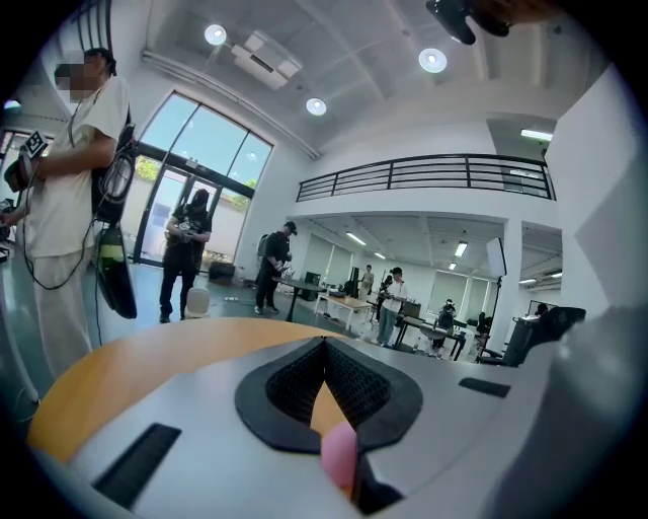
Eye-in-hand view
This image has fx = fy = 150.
the camera and the railed balcony at pixel x=426, y=173 more than 4.8 m apart? Yes or no?
no

How much depth separates the point at x=431, y=202 from the point at x=324, y=283? A rough figure will do. Tell me briefly.
About 4.0 m.

What's the front-to-back distance from the point at x=372, y=202 to the point at x=304, y=166, relative to the camera? A rough figure will do. Tell me briefly.
Approximately 1.7 m.

what is distance of the tape measure at pixel x=418, y=377 to the camera
A rough figure will do. Tell me briefly.
I can't find the tape measure in this picture.

